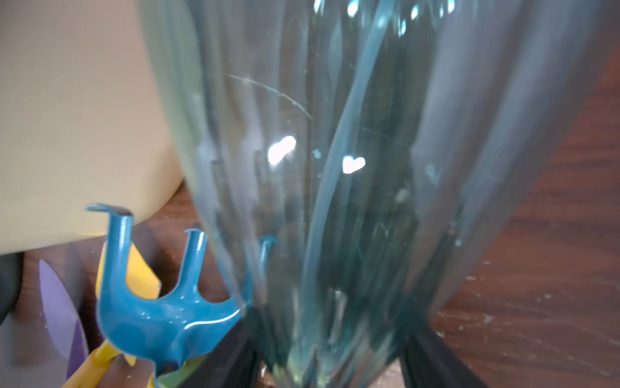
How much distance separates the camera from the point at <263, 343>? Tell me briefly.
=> Seen from the camera, the point at <263, 343> lies at a depth of 0.074 meters.
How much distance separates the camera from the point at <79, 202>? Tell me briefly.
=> Seen from the camera, the point at <79, 202> lies at a depth of 0.113 meters.
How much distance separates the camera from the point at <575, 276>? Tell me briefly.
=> Seen from the camera, the point at <575, 276> lies at a depth of 0.077 meters.
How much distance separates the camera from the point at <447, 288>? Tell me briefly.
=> Seen from the camera, the point at <447, 288> lies at a depth of 0.095 meters.
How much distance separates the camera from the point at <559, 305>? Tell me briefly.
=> Seen from the camera, the point at <559, 305> lies at a depth of 0.078 meters.
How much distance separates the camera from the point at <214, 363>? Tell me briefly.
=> Seen from the camera, the point at <214, 363> lies at a depth of 0.061 meters.
